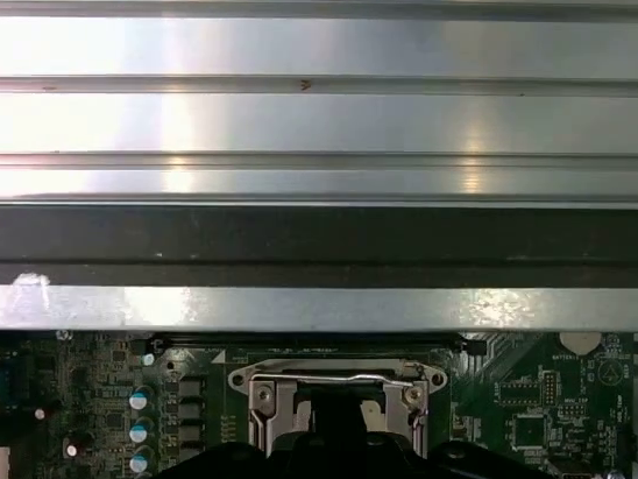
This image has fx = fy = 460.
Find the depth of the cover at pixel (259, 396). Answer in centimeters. 21.2
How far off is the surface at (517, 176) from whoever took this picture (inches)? 9.8
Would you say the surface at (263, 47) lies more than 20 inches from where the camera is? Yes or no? no
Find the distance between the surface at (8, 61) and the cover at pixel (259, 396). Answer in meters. 0.214
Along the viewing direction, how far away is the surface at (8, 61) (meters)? 0.233
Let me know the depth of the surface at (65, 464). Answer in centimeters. 21.4
